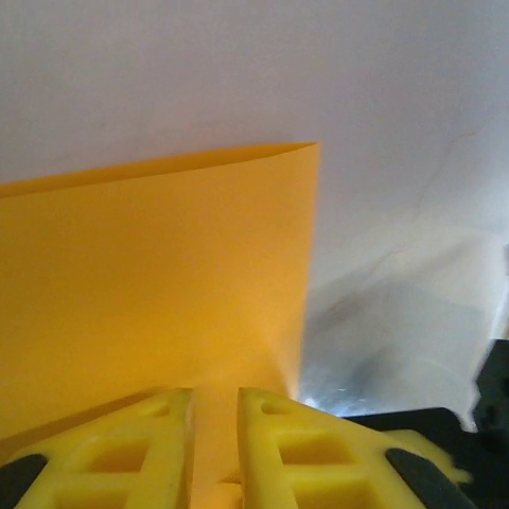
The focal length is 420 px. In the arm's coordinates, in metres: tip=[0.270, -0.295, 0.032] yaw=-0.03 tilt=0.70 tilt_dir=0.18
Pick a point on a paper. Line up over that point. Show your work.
Paper: at (102, 297)
Spot straight below the gripper: (181, 382)
Error right in the image ~ -0.019 m
Error up in the image ~ 0.028 m
Image right, in the arm's axes = (cos(yaw), sin(yaw)) = (cos(-0.03), sin(-0.03)) = (1.000, -0.030)
Image up, in the arm's axes = (-sin(yaw), cos(yaw)) = (0.030, 1.000)
Move = error right * image right + error up * image up = -0.019 * (1.000, -0.030) + 0.028 * (0.030, 1.000) = (-0.018, 0.029) m
Goal = tip + move = (0.270, -0.295) + (-0.018, 0.029) = (0.252, -0.266) m
Distance to move = sqrt((-0.018)**2 + 0.029**2) = 0.034 m
Already lined up (within 0.02 m)? 0.034 >= 0.02, so no
